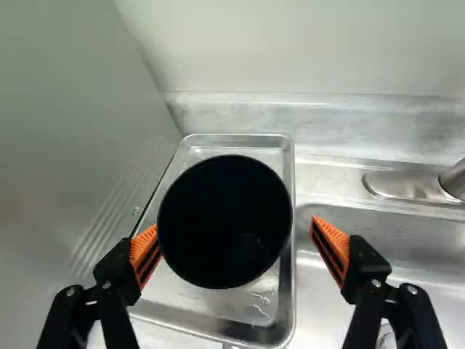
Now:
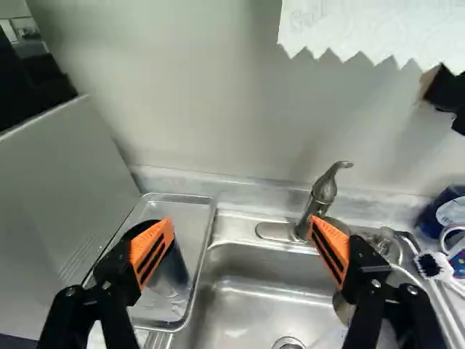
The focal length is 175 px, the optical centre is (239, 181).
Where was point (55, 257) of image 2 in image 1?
[62, 228]
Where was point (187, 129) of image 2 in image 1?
out of view
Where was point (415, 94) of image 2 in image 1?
out of view
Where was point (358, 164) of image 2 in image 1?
out of view
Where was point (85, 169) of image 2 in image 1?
[85, 68]
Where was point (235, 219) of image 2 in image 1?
[326, 168]
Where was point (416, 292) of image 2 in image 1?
on the gripper
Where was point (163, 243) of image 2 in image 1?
moved
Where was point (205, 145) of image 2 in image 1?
[290, 26]
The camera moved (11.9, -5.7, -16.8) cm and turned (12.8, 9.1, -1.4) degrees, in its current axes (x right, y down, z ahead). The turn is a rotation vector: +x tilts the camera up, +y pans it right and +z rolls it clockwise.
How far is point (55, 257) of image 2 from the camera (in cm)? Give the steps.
In image 1: (62, 228)
Lens distortion: too large to triangulate
Estimated depth ≈ 29.3 cm
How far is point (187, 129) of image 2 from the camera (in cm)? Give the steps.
In image 1: out of view, so can't triangulate
Estimated depth ≈ 42.9 cm
